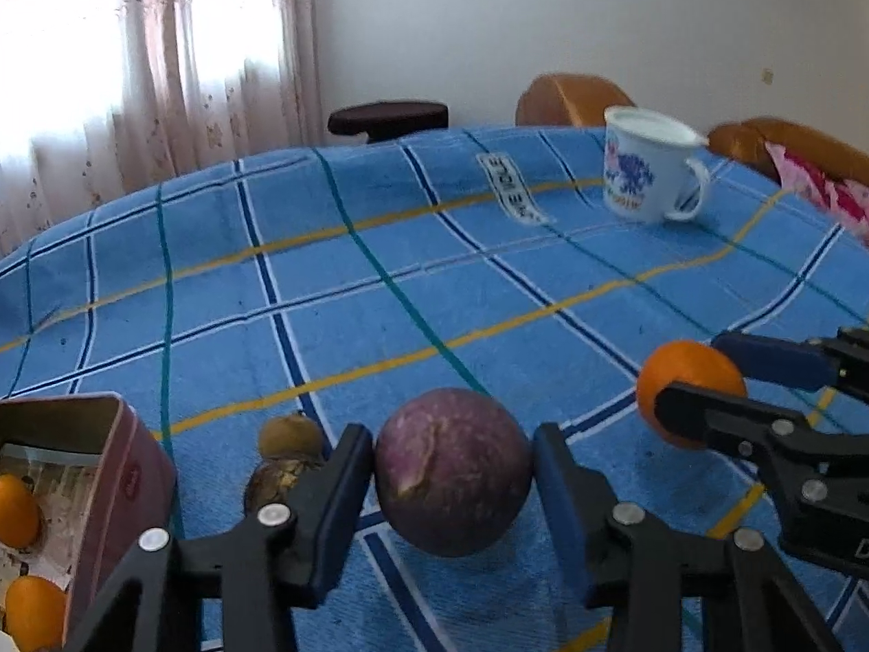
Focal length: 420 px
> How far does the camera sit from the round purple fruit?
0.098 metres
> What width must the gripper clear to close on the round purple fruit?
0.042 metres
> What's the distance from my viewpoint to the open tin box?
0.121 metres
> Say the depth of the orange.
0.134 metres
